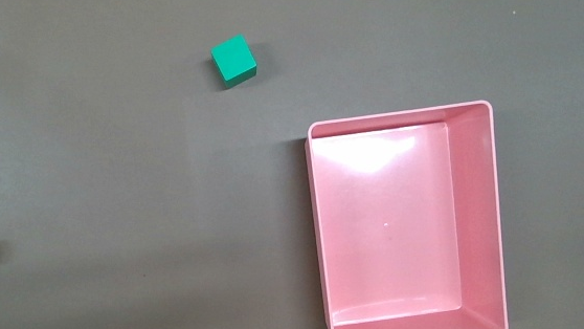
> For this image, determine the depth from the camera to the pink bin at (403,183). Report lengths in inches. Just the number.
24.8
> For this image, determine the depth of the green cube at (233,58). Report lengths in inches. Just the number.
22.2
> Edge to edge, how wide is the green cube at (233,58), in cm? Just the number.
4.8
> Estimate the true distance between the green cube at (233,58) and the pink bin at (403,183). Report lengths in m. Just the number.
0.318
